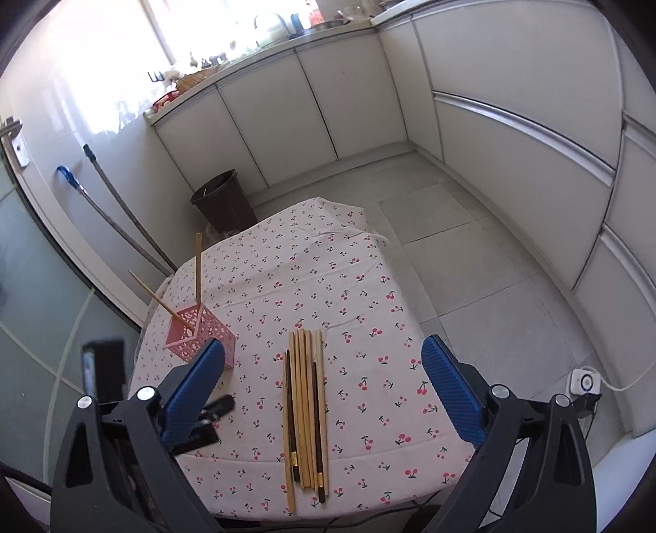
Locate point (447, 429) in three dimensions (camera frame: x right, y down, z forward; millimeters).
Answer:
(141, 180, 219)

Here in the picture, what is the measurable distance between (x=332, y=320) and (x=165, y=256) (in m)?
0.746

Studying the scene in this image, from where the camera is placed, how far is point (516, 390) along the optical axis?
389 mm

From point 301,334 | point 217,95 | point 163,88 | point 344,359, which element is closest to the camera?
point 344,359

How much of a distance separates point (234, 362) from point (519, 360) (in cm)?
60.9

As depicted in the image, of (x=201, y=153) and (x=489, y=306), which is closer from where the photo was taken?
(x=489, y=306)

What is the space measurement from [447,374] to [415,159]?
1346mm

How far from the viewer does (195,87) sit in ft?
2.774

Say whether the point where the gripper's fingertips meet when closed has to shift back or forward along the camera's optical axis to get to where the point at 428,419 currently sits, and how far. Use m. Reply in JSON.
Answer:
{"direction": "forward", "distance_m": 0.108}

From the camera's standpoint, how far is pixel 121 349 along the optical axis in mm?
146

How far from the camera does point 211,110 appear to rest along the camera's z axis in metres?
0.958

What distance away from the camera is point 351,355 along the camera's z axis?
0.334 m

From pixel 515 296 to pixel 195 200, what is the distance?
1.263 m

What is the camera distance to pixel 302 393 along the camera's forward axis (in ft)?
1.024

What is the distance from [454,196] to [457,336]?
2.007 feet

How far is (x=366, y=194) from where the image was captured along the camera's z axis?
109.8 cm

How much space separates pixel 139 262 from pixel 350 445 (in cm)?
89.6

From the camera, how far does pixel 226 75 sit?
84.4cm

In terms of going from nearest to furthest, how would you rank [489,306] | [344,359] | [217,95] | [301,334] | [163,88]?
[344,359], [301,334], [489,306], [217,95], [163,88]

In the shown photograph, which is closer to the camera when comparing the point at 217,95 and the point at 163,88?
the point at 217,95

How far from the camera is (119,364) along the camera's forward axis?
139 mm

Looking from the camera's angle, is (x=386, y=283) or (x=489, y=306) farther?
(x=489, y=306)

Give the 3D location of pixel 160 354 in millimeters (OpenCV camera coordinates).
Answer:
(-371, 190, 465)

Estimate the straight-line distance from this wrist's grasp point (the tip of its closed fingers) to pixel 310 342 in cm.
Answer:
25.0

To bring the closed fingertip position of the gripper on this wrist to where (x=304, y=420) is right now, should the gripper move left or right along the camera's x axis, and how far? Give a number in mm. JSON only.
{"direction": "left", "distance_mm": 26}

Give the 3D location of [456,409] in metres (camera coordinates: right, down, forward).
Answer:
(0.050, 0.052, 0.074)

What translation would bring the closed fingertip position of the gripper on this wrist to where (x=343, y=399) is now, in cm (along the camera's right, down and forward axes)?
(2.4, 12.8, 16.3)
